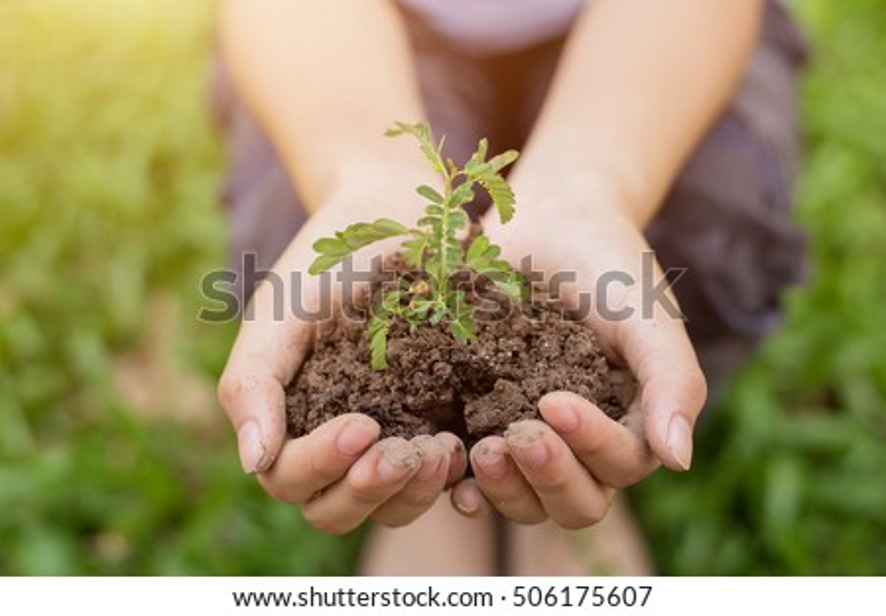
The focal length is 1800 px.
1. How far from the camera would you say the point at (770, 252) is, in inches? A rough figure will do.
37
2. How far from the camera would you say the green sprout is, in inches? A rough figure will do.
27
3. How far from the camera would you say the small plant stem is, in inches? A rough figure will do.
27
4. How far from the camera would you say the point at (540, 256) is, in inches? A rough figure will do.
29
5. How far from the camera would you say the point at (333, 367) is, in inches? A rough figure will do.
27
